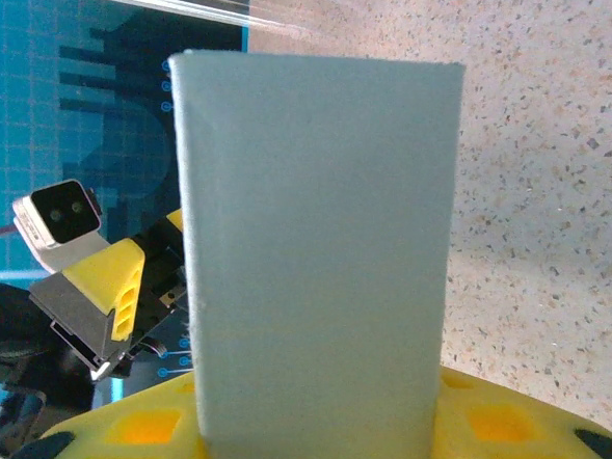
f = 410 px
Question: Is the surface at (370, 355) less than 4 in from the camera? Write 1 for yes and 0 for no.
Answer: 1

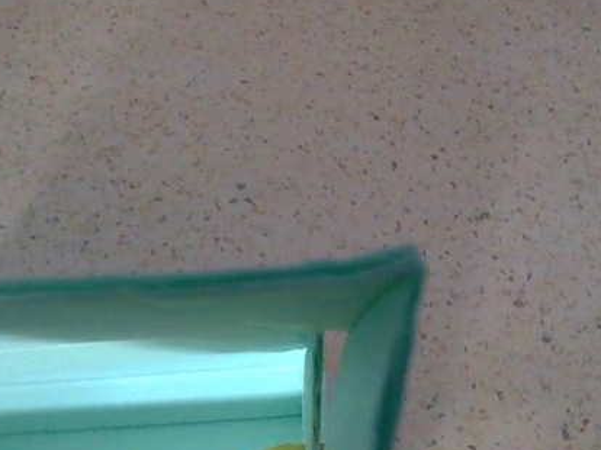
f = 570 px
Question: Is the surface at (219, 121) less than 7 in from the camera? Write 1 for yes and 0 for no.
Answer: 0

